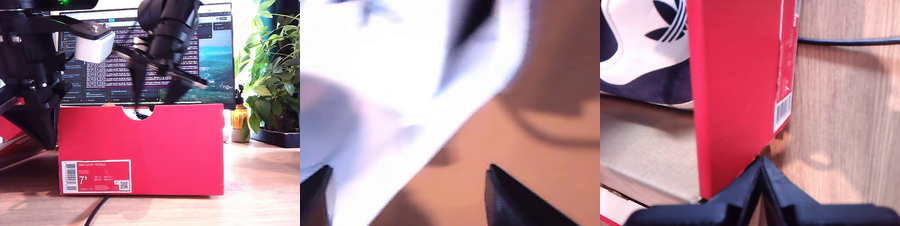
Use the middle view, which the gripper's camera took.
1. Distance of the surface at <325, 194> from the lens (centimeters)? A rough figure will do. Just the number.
11
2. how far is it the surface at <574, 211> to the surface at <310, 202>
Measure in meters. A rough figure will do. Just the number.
0.15
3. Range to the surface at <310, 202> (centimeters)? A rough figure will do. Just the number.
11
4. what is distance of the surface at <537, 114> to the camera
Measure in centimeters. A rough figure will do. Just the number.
22
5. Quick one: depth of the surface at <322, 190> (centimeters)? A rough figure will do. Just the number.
11
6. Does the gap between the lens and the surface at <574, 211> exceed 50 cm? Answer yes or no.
no
